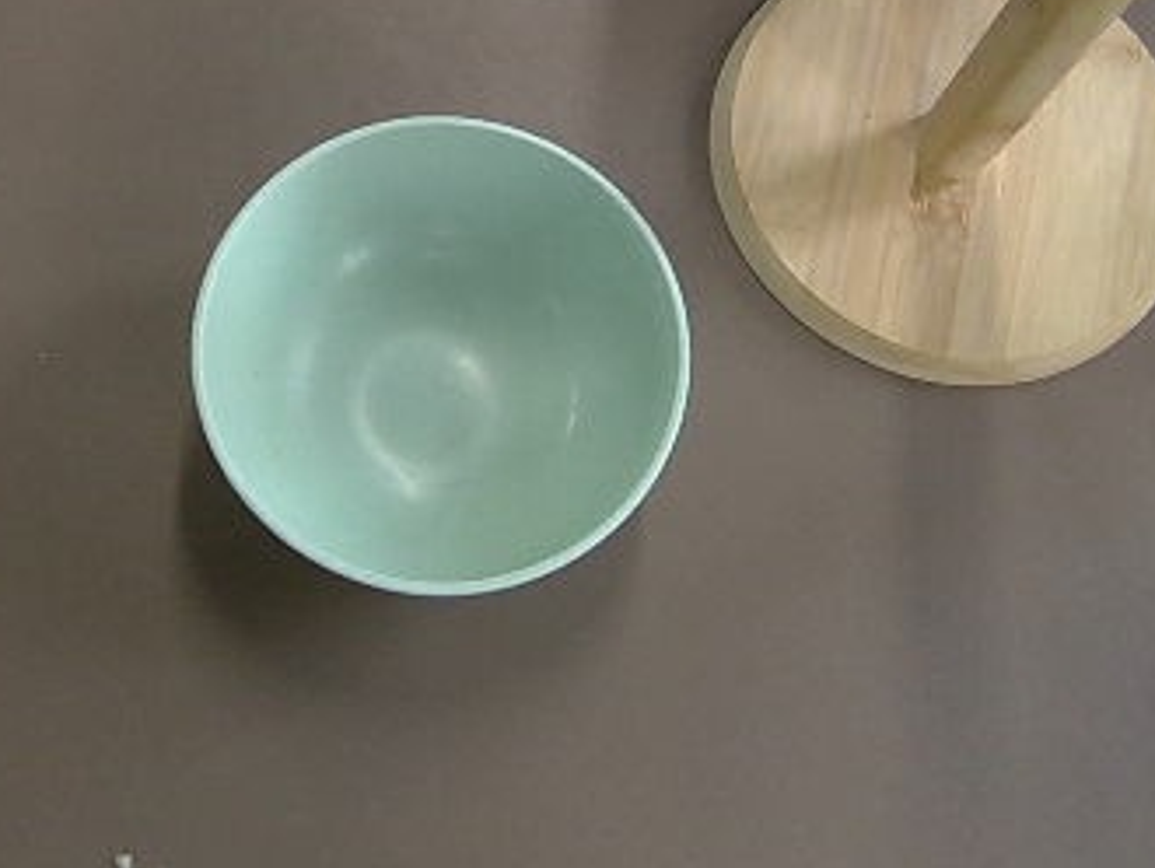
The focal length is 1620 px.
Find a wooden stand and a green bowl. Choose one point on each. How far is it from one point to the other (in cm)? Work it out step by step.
Wooden stand: pixel (946, 134), depth ≈ 48.2 cm
Green bowl: pixel (442, 316), depth ≈ 48.2 cm
Gap across the image ≈ 15.9 cm
Depth gap = 48.2 − 48.2 = 0.0 cm
Straight-line distance = √(gap across the image² + depth gap²) = √(15.9² + 0.0²) = 15.9 cm
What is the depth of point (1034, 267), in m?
0.493
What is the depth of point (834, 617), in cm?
46.4
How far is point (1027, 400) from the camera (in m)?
0.488
